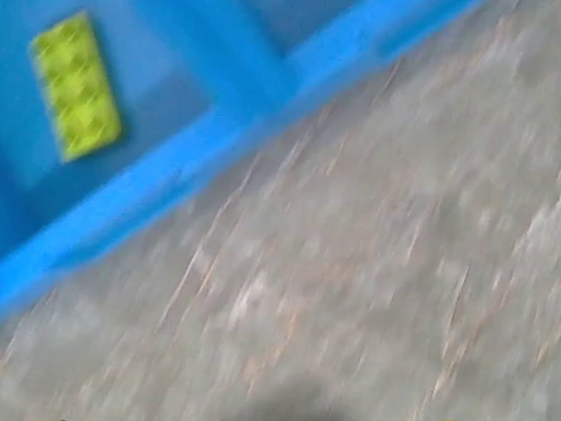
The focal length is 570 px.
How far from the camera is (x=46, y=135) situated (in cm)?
28.7

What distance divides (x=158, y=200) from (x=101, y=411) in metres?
0.127

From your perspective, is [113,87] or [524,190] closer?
[524,190]

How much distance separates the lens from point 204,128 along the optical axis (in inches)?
8.27

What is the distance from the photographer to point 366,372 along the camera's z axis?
25.1 cm

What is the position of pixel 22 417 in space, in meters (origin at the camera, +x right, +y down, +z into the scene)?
(-0.141, 0.113, 0.295)

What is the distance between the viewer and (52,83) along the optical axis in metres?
0.273

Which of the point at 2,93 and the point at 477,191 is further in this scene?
the point at 2,93

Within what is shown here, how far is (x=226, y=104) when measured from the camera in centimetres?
19.9

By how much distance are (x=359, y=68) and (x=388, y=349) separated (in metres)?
0.120

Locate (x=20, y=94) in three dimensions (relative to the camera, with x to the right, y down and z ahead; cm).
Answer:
(-13.7, -6.1, 29.1)

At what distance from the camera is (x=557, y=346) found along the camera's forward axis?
0.233m

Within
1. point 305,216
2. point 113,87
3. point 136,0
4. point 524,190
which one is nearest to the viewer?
point 136,0

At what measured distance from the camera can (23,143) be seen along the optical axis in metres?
0.290

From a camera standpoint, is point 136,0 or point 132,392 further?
point 132,392

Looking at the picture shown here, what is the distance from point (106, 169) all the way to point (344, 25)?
14.2cm

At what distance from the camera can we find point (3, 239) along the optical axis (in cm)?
25.8

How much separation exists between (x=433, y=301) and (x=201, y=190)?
117mm

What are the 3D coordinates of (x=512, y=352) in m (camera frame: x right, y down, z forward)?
(0.096, 0.059, 0.237)

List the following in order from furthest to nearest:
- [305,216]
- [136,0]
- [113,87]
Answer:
[113,87] → [305,216] → [136,0]

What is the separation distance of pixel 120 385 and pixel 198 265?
7.6cm

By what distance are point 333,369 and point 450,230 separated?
0.262ft

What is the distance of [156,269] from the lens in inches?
10.86
